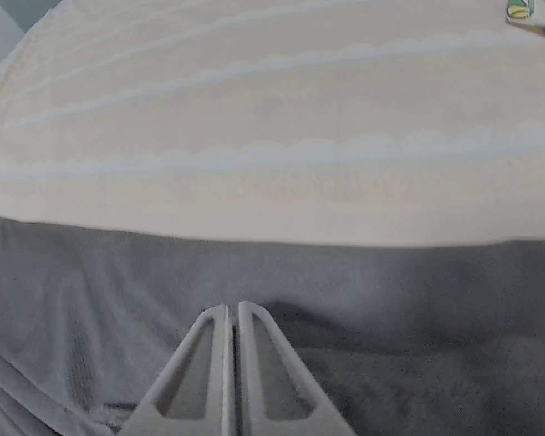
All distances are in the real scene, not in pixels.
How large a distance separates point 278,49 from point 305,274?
0.526 feet

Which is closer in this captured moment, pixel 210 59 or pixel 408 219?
pixel 408 219

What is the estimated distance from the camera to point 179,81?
0.205m

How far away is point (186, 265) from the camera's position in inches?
5.28

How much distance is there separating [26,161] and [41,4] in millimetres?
2117

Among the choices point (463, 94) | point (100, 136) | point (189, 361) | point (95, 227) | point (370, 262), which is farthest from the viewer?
point (100, 136)

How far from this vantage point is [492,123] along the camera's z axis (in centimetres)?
12.5

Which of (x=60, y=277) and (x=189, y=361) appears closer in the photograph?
(x=189, y=361)

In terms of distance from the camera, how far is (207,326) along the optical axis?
8.2 centimetres

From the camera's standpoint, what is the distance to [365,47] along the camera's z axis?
0.166 m

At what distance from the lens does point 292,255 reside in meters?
0.125

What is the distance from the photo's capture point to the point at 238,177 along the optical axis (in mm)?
152

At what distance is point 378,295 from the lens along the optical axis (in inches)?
4.17

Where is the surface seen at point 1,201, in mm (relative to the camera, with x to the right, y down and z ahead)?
(-270, -4, 215)

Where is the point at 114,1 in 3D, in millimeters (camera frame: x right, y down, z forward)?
(-294, -405, 396)

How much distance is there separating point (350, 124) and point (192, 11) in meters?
0.244

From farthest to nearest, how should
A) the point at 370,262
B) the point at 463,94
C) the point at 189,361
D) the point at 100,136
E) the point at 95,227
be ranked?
the point at 100,136
the point at 95,227
the point at 463,94
the point at 370,262
the point at 189,361

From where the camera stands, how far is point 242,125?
0.548 ft

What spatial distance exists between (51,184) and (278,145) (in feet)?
0.638

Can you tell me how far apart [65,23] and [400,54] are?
2.384 feet

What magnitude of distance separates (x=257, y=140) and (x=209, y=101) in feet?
0.185

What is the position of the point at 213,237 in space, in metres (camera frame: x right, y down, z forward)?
(-0.029, 0.010, 0.142)
